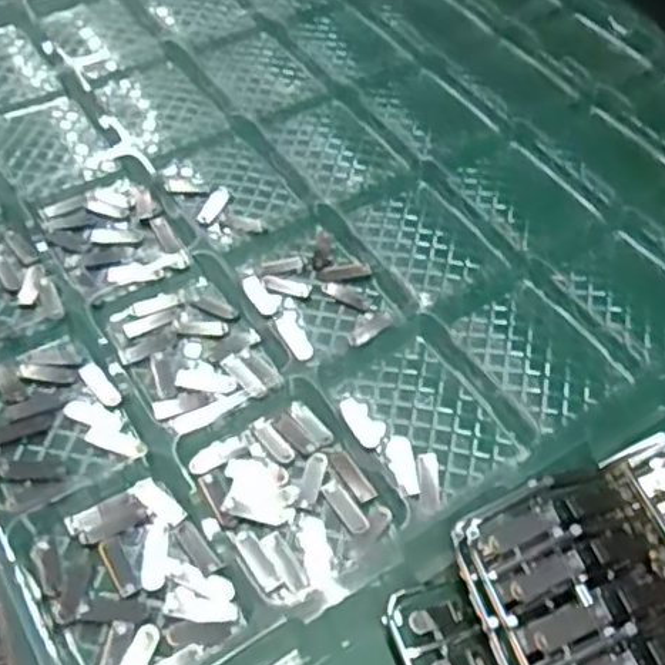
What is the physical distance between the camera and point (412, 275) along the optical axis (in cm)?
43.2

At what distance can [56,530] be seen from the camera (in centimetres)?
34.8

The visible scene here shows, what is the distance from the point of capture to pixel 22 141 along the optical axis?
20.15 inches

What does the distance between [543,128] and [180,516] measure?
12.93 inches

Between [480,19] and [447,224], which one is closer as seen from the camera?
[447,224]

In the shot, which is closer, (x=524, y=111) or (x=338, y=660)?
(x=338, y=660)

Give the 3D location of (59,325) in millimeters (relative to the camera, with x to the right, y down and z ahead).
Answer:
(-135, -3, 417)

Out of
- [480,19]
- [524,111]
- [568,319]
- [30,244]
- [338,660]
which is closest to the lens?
[338,660]

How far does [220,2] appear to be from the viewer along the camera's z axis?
1.987 feet

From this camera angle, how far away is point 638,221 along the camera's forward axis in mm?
441

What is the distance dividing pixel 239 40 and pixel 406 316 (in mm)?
279

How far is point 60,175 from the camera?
19.21 inches

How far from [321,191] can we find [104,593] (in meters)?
0.249

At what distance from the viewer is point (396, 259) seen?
0.440 meters

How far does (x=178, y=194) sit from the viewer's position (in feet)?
1.564

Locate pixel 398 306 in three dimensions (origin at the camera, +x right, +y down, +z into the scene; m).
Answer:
(0.035, -0.013, 0.418)

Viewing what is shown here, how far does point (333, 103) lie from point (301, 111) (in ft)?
0.073

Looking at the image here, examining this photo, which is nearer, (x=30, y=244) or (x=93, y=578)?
(x=93, y=578)

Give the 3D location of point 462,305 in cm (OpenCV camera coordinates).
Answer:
(6.9, -1.4, 41.8)

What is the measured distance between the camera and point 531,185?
476 millimetres

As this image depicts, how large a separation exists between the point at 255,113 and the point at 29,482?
0.899 ft

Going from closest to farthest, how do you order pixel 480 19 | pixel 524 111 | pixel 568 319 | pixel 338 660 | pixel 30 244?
pixel 338 660
pixel 568 319
pixel 30 244
pixel 524 111
pixel 480 19

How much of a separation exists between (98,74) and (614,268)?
35.4 cm
